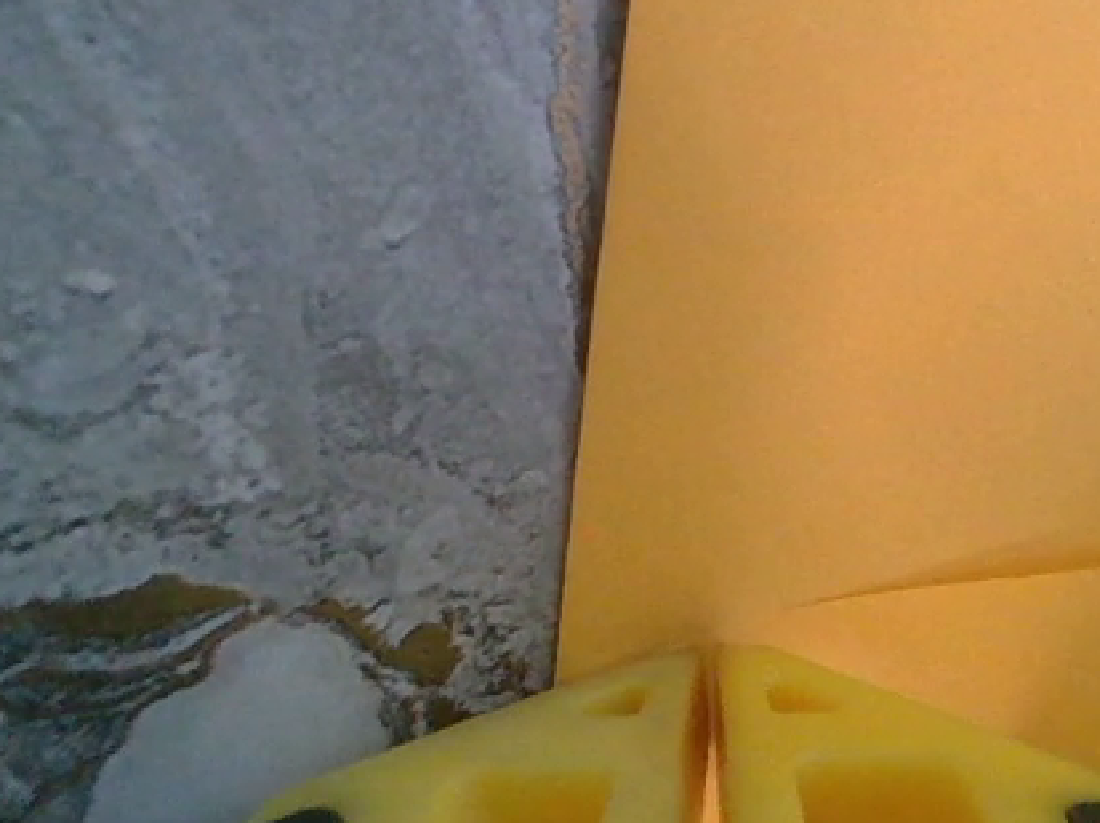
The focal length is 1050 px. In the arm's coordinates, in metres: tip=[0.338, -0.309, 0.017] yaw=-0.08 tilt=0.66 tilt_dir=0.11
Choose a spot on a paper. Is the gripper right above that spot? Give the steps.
Paper: at (968, 390)
Spot straight below the gripper: (695, 702)
Offset right in the image: about 0.031 m
Offset up in the image: about 0.023 m
Image right, in the arm's axes = (cos(yaw), sin(yaw)) = (cos(-0.08), sin(-0.08)) = (0.997, -0.080)
Image up, in the arm's axes = (-sin(yaw), cos(yaw)) = (0.080, 0.997)
Move = offset right * image right + offset up * image up = 0.031 * (0.997, -0.080) + 0.023 * (0.080, 0.997) = (0.033, 0.020) m
Goal = tip + move = (0.338, -0.309) + (0.033, 0.020) = (0.371, -0.289) m
Distance to move = sqrt(0.033^2 + 0.020^2) = 0.039 m
Lined up (within 0.02 m)? 0.039 >= 0.02, so no
